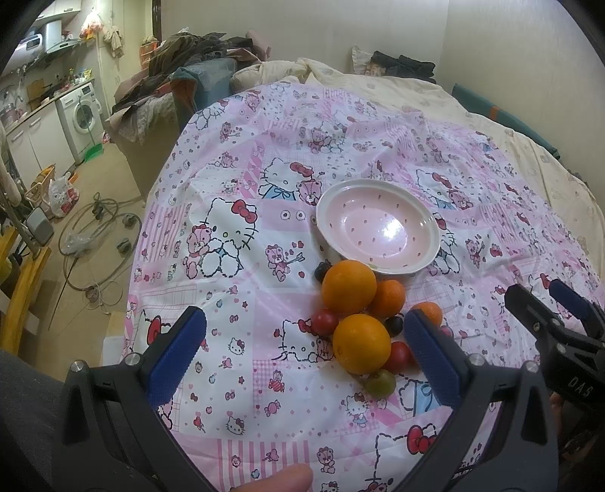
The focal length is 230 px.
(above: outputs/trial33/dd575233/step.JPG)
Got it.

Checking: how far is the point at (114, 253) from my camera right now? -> 86.8 cm
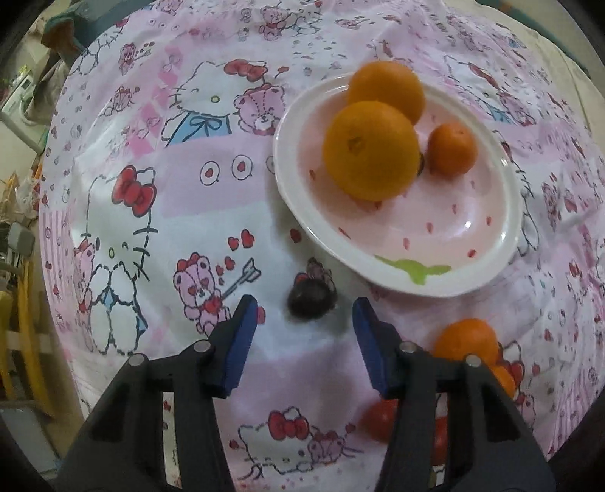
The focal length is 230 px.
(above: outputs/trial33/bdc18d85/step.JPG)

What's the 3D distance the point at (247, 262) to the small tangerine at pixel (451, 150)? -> 16.2 cm
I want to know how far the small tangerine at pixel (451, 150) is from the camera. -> 13.6 cm
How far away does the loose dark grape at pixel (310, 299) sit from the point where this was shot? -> 12.4 cm
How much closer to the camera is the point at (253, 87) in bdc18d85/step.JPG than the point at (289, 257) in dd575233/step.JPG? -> 13.0 cm
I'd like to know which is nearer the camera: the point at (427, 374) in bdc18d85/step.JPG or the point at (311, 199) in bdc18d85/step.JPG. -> the point at (427, 374) in bdc18d85/step.JPG
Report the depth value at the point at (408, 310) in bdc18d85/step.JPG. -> 13.0 cm
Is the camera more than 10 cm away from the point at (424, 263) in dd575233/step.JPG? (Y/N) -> Y
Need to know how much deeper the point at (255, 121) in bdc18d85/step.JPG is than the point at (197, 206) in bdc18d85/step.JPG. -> 2.4 cm
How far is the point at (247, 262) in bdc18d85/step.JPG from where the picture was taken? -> 13.3 cm
